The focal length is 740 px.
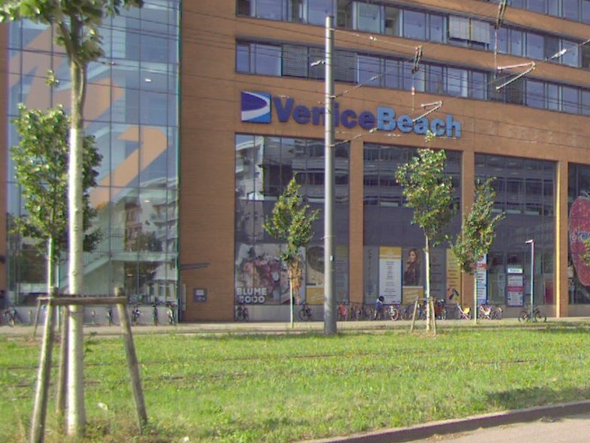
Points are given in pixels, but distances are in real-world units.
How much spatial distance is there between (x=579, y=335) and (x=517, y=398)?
48.1ft

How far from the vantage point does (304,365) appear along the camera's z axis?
44.5ft

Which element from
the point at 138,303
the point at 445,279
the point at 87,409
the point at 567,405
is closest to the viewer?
the point at 567,405

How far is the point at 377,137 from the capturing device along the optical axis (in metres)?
46.2

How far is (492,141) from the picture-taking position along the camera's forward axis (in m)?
48.2

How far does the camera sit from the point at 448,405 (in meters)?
7.28

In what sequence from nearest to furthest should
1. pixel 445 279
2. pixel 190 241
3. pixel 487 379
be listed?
pixel 487 379
pixel 190 241
pixel 445 279

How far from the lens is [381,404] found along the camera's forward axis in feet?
25.4

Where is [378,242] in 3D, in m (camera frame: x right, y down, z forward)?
(5.19, 1.26, 45.88)

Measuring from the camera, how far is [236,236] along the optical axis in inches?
1739

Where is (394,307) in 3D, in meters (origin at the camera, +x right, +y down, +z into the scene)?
(6.21, 5.11, 45.67)

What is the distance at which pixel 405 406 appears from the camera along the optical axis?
7.37 metres

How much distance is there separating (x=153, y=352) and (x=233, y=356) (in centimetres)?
281

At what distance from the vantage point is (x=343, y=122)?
45.5m

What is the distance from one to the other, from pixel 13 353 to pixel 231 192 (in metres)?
28.2

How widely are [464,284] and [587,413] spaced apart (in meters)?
40.2

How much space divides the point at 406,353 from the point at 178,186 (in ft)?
97.5

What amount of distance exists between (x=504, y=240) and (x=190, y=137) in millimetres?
20833

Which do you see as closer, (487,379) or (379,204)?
(487,379)

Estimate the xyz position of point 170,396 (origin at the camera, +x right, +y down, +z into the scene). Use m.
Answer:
(-1.46, 2.02, 9.17)

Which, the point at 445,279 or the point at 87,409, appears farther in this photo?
the point at 445,279

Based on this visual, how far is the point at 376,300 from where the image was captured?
44.3m

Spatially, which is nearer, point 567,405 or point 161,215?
point 567,405
